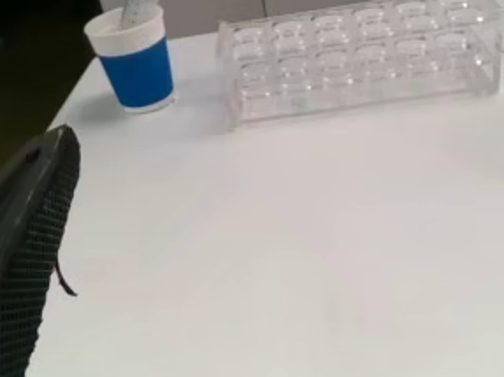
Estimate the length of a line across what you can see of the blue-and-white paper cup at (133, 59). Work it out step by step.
True size ≈ 6.4 cm
Edges: (102, 64), (168, 54)
Size in the image = √((168 − 102)² + (64 − 54)²) = 67 px
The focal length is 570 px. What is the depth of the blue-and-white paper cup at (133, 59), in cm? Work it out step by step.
Distance = focal length × true size ÷ size in the image = 570 × 6.4 ÷ 67 = 54.4 cm
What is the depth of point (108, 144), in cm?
54.1
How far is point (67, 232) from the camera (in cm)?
44.2
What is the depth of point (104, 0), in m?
1.269
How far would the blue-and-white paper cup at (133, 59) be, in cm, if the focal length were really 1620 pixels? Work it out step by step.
Distance = focal length × true size ÷ size in the image = 1620 × 6.4 ÷ 67 = 154.7 cm
